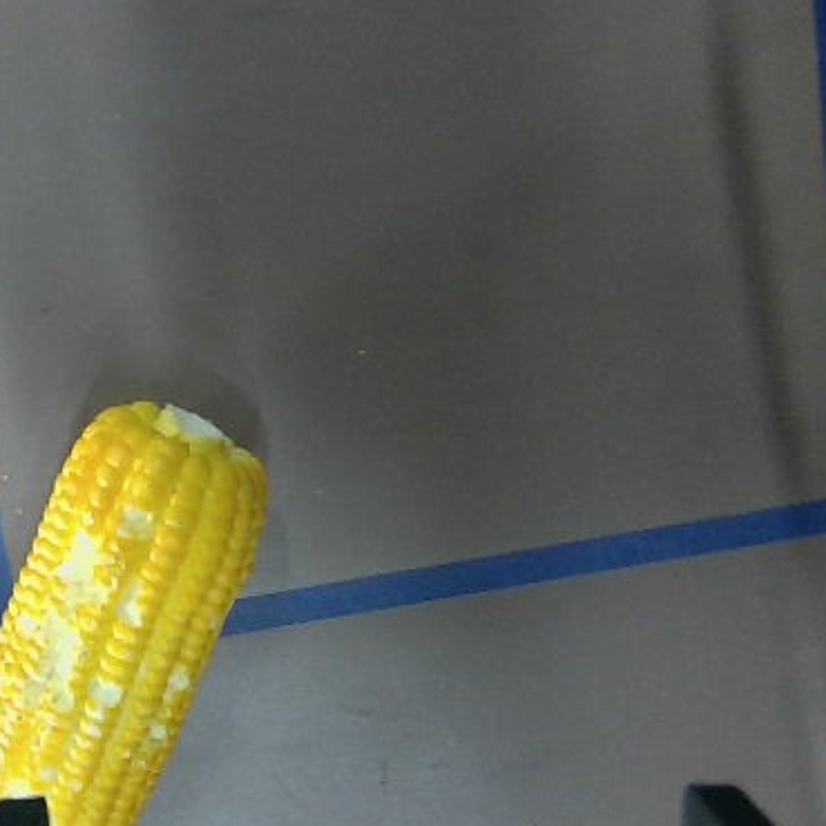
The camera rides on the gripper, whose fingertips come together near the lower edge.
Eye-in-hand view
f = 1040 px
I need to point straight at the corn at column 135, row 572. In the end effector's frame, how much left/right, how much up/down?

Left: 0.045 m, then up: 0.020 m.

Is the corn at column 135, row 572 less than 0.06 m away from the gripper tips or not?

No.

